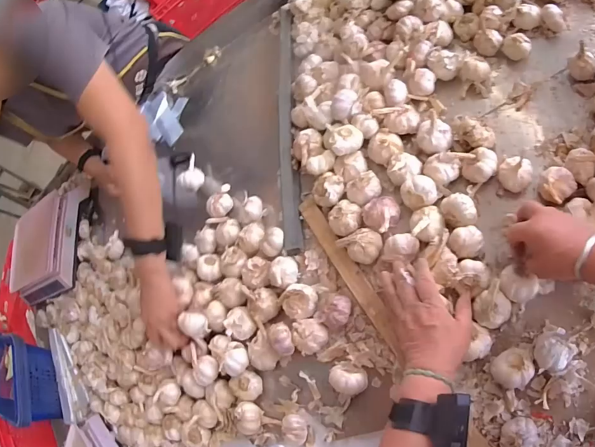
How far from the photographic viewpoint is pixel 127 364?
670 mm

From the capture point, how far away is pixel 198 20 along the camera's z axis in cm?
185.7

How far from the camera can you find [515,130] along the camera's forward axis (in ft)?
1.69

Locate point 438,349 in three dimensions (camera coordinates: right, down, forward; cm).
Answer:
(15.4, 14.5, 40.7)

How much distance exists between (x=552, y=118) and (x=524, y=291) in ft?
0.94

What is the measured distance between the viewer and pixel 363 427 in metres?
0.49

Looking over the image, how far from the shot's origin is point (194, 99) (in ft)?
3.04

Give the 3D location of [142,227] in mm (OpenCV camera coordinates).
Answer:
(-246, 9, 580)

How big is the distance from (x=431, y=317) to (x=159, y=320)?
0.43 metres

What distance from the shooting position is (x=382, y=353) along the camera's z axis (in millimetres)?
516

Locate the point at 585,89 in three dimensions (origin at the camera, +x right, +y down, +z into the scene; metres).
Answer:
(0.444, -0.216, 0.466)

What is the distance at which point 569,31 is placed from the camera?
0.50 m

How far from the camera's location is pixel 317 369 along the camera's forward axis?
566 mm

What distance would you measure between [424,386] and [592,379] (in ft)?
0.77

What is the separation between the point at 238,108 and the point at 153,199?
38.1 cm

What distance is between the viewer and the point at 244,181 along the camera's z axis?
0.75 metres

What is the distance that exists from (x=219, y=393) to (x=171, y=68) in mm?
789
